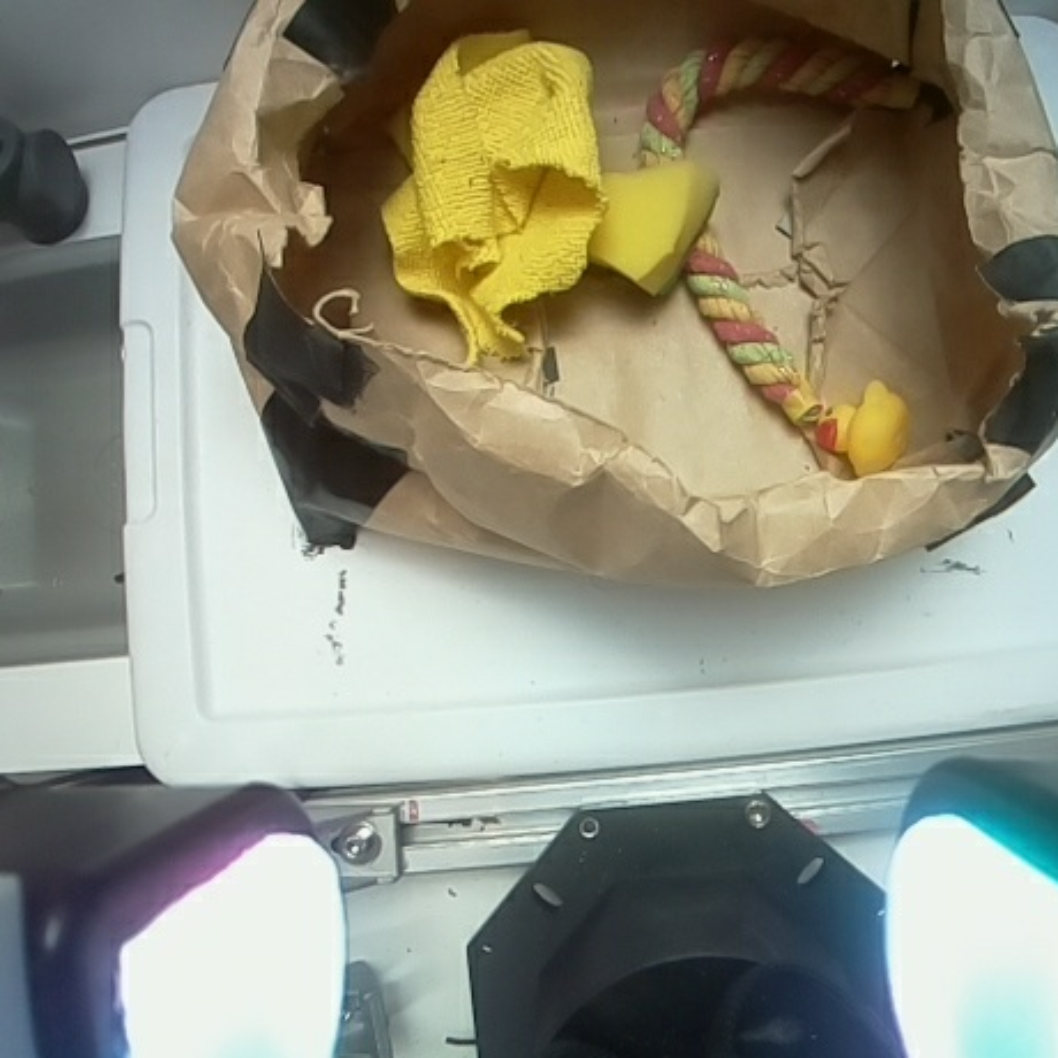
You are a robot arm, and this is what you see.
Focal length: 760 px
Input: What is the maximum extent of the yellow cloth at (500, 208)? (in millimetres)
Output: 99 millimetres
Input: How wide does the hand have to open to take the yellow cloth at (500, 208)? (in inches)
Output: 2.6 inches
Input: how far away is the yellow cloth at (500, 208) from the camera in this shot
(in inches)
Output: 10.5 inches
